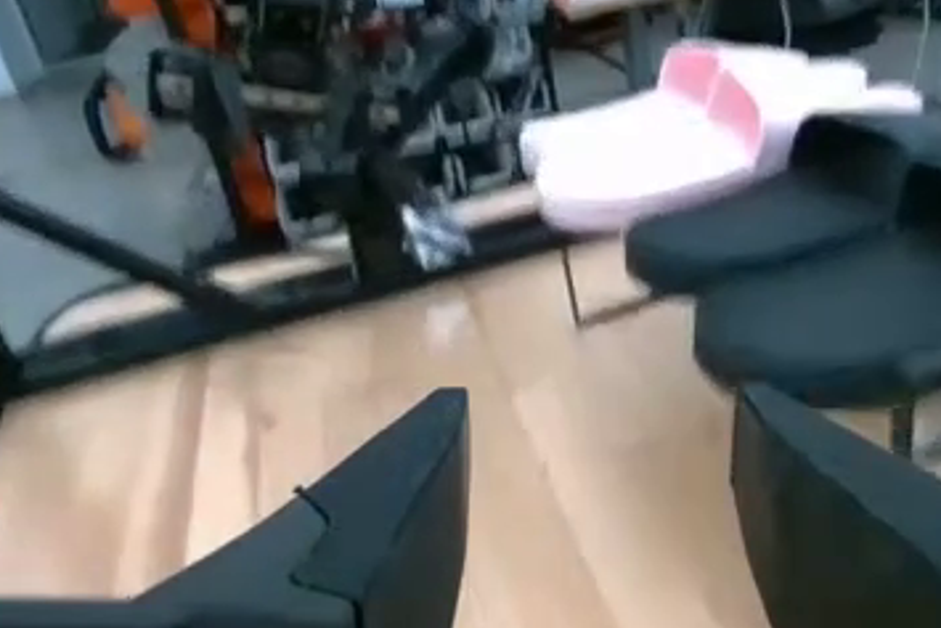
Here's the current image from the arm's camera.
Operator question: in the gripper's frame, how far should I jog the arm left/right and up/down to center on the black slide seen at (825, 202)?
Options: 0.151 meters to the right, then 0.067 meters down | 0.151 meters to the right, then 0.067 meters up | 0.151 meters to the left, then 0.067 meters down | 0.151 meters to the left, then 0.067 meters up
0.151 meters to the right, then 0.067 meters down
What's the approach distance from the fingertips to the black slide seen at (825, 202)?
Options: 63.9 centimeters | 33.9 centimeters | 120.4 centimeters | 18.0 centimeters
33.9 centimeters
